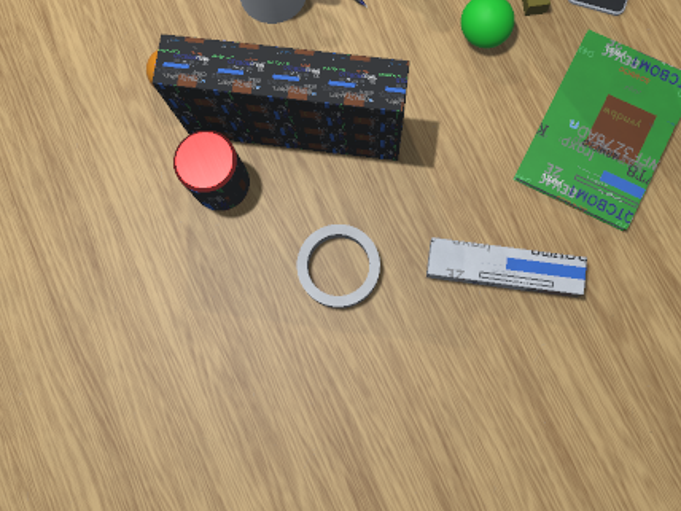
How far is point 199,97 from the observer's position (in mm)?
900

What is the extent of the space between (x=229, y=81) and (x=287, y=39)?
0.763 ft

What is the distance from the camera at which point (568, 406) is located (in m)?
0.985

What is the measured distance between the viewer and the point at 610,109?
3.367ft

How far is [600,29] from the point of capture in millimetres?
1058

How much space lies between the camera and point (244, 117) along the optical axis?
0.946 meters

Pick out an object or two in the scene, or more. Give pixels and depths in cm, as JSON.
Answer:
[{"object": "box", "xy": [506, 268], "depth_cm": 98.1}]

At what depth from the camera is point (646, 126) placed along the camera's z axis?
40.19 inches

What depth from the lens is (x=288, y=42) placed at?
1073mm

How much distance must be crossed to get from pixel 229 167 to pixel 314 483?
0.385 metres

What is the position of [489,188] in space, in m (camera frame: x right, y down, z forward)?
(0.185, -0.084, 1.031)

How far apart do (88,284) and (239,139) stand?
265mm

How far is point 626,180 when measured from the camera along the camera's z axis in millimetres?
1011

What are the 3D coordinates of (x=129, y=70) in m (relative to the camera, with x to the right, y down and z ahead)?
(-0.279, -0.245, 1.076)
